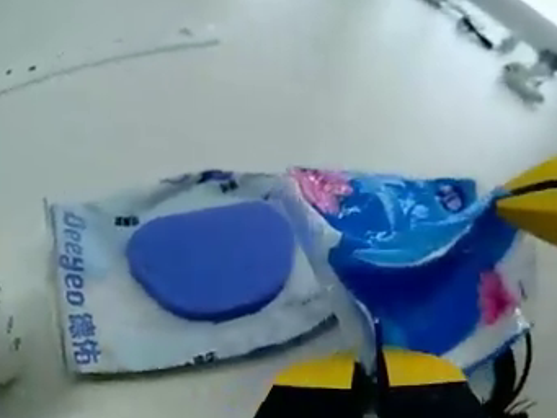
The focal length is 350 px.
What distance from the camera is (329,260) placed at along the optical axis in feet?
0.38

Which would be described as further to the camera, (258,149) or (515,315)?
(258,149)

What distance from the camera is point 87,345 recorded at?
15.5 cm

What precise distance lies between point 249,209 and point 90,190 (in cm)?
11.9

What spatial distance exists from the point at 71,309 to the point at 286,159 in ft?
0.66

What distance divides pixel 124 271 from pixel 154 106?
0.16m

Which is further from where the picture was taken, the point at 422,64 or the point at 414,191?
the point at 422,64

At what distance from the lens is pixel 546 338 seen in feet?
0.73

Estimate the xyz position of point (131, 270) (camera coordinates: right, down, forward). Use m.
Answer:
(-0.088, 0.035, 0.189)

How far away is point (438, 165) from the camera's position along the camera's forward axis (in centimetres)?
33.6

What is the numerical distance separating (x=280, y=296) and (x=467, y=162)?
0.944 ft

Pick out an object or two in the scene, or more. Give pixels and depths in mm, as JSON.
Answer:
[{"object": "pale blue packet", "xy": [187, 276], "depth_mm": 194}, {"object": "bright blue plastic bag", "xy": [415, 250], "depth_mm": 123}, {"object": "big white table", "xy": [293, 31], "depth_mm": 455}]

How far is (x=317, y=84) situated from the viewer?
0.38 m

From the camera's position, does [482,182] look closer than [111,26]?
Yes

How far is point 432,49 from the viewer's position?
1.925 ft

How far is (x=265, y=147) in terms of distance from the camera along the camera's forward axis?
0.29 metres

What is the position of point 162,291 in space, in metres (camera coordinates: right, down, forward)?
(-0.067, 0.045, 0.185)

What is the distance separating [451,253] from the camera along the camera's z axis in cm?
13.1
